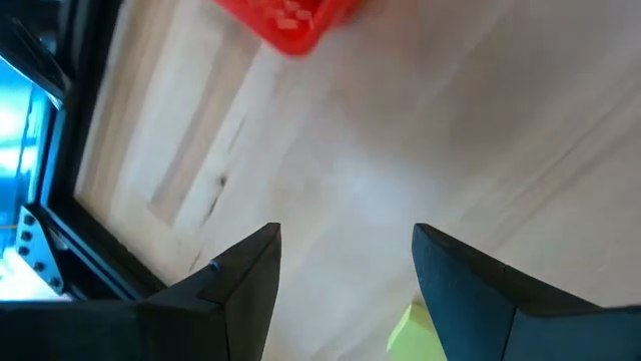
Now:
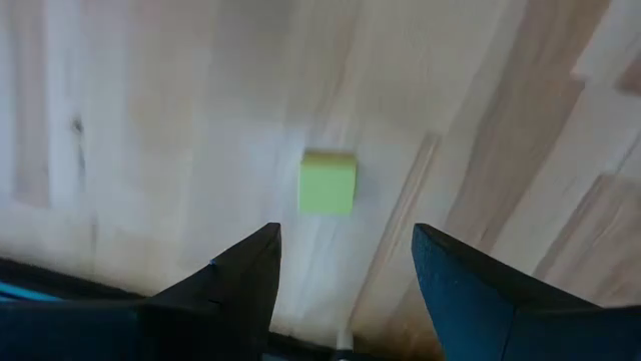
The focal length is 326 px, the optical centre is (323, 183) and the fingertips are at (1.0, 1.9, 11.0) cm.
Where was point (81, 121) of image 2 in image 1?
[227, 179]
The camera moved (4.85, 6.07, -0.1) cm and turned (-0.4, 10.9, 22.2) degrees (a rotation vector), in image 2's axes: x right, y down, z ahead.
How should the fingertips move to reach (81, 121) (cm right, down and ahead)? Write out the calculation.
Match in image 1: (227, 179)
Lens distortion: small
With the camera's turn undone = (227, 179) rotated by (0.4, -10.9, -22.2) degrees = (162, 228)
Parallax in y = 228 - 121 = 107 px
Pixels from centre = 228 - 183 = 45 px
Depth = (focal length * move down - pixels from centre * move ahead) / parallax = (326 * 6.07 - 45 * (-0.1)) / 107 = (1978.82 - (-4.5)) / 107 = 1983.32 / 107 = 18.5 cm
Right of the camera ≈ -13.9 cm
Down from the camera ≈ -3.6 cm
From the fingertips = (right, down, depth) - fingertips = (-13.9, -3.6, 18.5) - (1.0, 1.9, 11.0) = (-14.9, -5.5, 7.5) cm
If I closed now, would that point be between the fingertips? no
